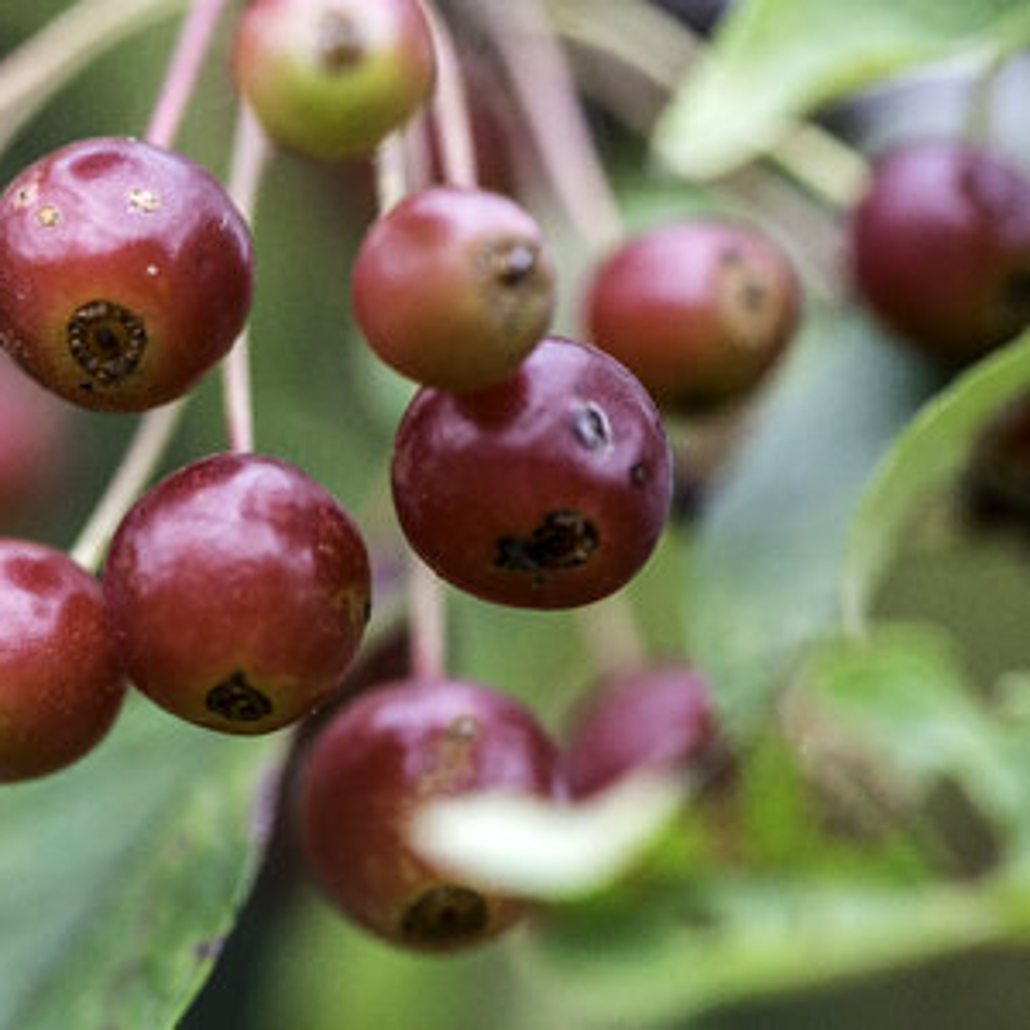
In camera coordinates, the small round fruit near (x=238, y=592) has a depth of 13 cm.
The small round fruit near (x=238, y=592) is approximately 1 cm in width.
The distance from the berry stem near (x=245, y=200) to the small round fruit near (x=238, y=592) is 2 cm.
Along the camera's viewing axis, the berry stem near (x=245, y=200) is 14 cm out.
